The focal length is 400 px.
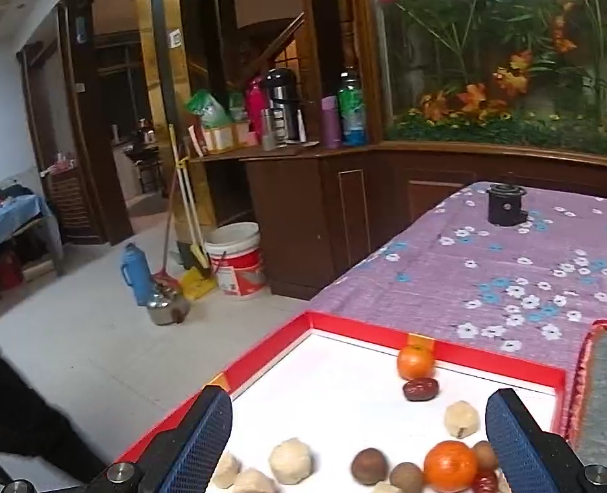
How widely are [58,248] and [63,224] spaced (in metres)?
0.788

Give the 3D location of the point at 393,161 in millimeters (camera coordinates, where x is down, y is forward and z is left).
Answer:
(-358, 1603, -361)

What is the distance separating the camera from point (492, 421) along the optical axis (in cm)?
9.5

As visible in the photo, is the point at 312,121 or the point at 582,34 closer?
the point at 582,34

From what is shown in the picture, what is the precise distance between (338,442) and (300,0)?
1.770 m

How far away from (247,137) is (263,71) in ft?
1.277

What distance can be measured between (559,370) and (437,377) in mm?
107

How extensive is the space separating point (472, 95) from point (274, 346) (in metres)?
1.366

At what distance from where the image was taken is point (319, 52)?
160.4 cm

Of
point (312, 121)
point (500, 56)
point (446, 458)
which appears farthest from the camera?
point (312, 121)

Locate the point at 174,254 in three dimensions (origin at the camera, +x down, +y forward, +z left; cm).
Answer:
(4.0, 268.2, 89.2)

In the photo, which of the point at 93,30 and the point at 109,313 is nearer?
the point at 109,313

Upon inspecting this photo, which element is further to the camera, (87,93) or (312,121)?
(87,93)

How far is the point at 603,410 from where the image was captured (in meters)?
0.233

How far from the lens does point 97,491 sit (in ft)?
0.209

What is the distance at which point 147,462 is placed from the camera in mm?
74

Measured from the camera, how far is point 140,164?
441.3cm

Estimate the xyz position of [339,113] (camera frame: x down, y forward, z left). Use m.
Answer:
(-0.565, 1.624, -0.137)

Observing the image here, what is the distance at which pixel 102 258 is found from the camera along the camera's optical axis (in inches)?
126.64

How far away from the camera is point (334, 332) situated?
0.400 meters

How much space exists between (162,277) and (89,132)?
1.955 meters

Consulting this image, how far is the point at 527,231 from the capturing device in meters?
0.583

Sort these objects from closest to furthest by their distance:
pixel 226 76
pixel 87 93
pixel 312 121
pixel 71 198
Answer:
pixel 312 121 → pixel 226 76 → pixel 87 93 → pixel 71 198
